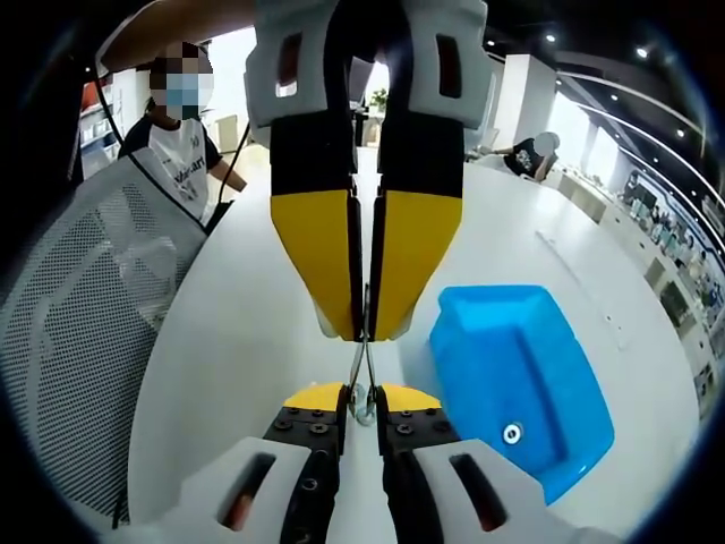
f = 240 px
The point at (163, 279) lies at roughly 20.0 centimeters from the camera.
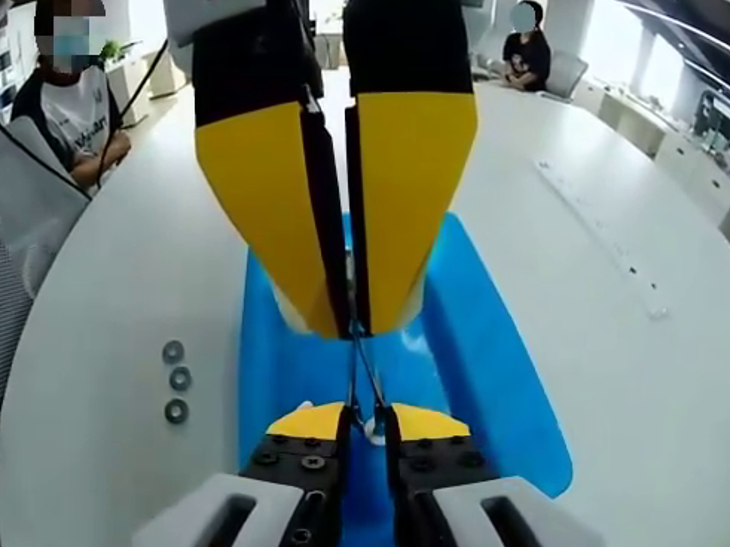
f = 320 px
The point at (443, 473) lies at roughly 6.5 centimeters from the camera.
